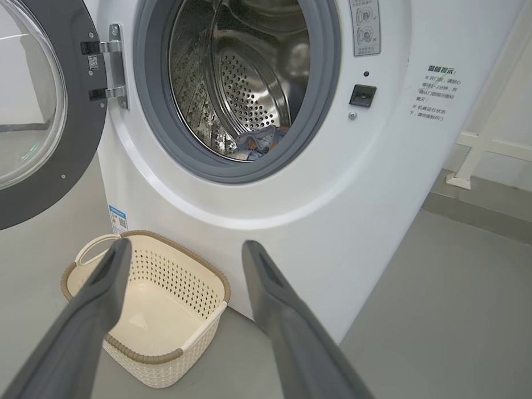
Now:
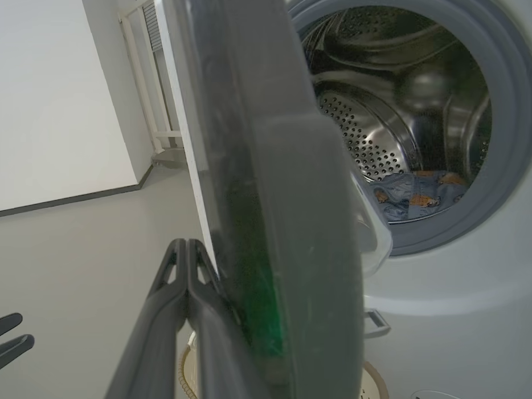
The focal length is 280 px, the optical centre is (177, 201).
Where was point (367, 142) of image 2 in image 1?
[254, 102]
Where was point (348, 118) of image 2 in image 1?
[242, 78]
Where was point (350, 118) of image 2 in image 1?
[243, 78]
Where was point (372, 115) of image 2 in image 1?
[259, 78]
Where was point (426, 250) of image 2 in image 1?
[263, 174]
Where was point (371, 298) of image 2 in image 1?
[226, 217]
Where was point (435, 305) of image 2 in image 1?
[265, 218]
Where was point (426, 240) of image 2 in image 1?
[264, 165]
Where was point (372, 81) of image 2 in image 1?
[263, 45]
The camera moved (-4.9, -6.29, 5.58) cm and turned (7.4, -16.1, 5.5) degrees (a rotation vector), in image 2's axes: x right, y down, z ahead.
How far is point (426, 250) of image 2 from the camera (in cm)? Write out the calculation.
Same point in image 1: (263, 174)
Lens distortion: too large to triangulate
Estimated depth ~ 31.7 cm
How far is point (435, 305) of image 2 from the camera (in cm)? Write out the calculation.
Same point in image 1: (265, 218)
Lens distortion: too large to triangulate
Estimated depth ~ 31.9 cm
